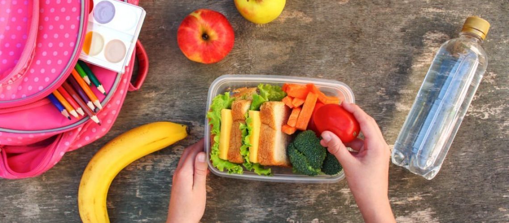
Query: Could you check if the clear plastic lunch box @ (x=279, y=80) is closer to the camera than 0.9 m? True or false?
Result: True.
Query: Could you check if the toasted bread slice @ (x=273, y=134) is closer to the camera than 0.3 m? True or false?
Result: False.
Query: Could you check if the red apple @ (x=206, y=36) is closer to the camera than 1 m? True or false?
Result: True.
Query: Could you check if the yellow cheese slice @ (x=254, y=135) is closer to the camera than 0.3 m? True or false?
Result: False.
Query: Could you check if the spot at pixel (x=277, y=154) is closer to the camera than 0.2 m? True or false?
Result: False.
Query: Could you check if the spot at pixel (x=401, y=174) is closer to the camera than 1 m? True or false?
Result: True.
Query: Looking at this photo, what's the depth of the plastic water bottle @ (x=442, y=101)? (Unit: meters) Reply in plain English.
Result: I'd estimate 0.555 m.
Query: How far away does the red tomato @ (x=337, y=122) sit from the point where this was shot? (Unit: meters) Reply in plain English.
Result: It's roughly 0.461 m from the lens.
